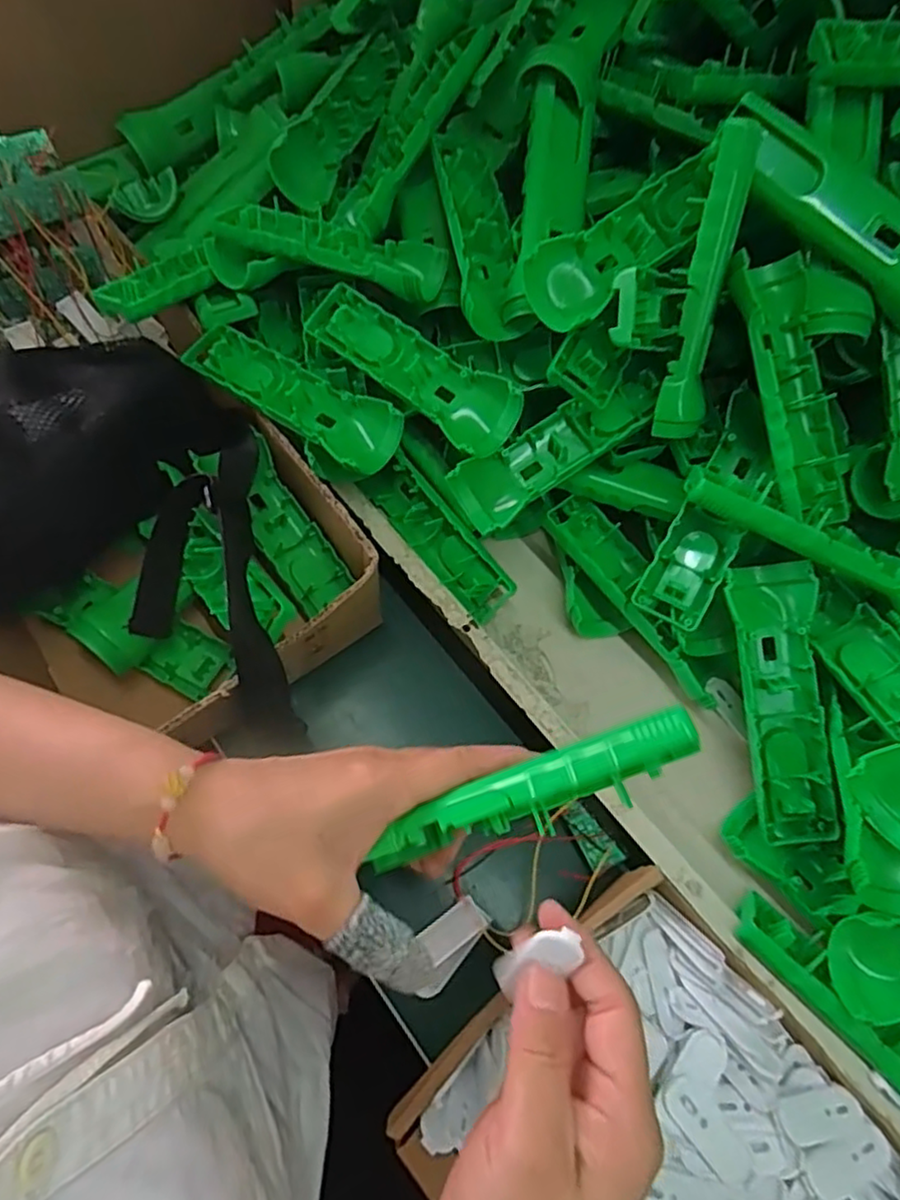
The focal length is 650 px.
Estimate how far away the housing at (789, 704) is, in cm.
39.2
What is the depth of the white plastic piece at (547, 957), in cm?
25.1
